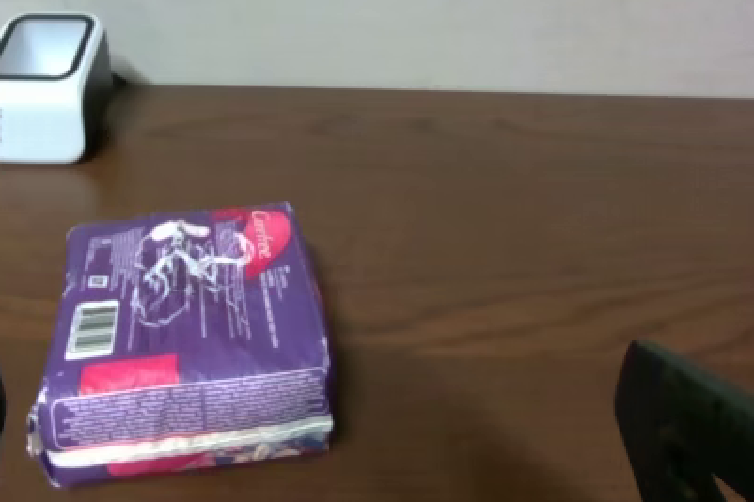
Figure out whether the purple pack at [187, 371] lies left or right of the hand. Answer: left
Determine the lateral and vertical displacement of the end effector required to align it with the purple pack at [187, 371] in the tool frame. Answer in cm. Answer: 4.3 left, 8.7 down
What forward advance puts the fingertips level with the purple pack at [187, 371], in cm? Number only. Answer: 10.3
